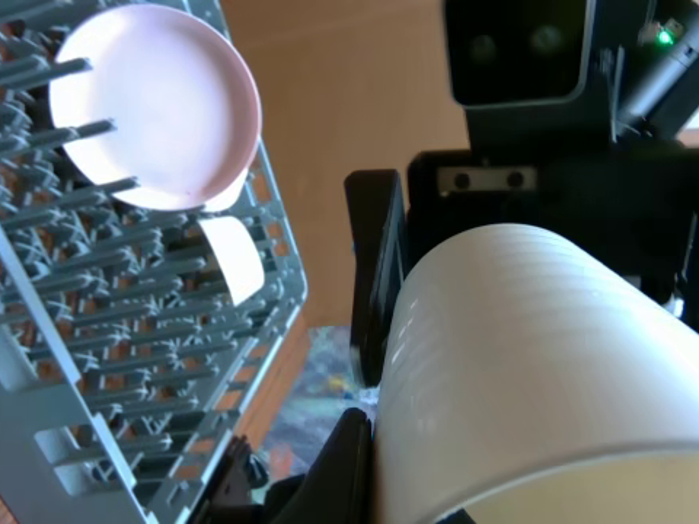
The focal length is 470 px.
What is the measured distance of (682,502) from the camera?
0.282 ft

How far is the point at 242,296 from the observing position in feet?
1.92

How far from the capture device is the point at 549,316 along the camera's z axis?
0.08 metres

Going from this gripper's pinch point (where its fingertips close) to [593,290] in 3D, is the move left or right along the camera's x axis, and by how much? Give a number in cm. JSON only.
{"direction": "right", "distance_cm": 4.0}

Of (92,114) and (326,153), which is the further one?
(326,153)

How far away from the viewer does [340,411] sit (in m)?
1.14

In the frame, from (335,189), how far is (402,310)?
2.824ft

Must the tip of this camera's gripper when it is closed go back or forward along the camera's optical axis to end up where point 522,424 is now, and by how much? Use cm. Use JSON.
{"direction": "back", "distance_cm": 4.1}

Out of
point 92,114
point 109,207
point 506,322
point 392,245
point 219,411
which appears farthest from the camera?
point 219,411

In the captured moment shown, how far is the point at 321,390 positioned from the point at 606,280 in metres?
1.10

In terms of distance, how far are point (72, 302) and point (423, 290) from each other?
1.438 ft

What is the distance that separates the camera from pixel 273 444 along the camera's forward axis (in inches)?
47.78

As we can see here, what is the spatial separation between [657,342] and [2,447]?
42.4cm

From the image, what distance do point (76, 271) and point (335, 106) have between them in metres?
0.62

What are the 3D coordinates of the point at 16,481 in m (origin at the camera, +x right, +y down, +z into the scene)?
(-0.245, 0.162, 0.360)

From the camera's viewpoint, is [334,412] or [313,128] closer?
[313,128]

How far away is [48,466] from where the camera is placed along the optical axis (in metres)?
0.35

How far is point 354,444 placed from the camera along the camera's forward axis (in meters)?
0.08

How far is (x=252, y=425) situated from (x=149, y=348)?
294mm

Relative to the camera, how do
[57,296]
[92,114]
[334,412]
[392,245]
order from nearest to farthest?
[392,245], [57,296], [92,114], [334,412]

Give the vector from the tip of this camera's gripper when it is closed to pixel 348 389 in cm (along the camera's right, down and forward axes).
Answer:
(-0.4, 26.7, 102.3)

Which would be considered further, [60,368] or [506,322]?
[60,368]

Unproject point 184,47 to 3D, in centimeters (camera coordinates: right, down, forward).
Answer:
(-15.2, -19.9, 44.5)

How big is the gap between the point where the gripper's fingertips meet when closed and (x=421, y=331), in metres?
0.02

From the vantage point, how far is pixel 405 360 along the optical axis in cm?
8.8

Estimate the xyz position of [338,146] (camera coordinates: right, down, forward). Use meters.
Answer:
(-0.020, -0.226, 0.929)

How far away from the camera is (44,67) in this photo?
0.36m
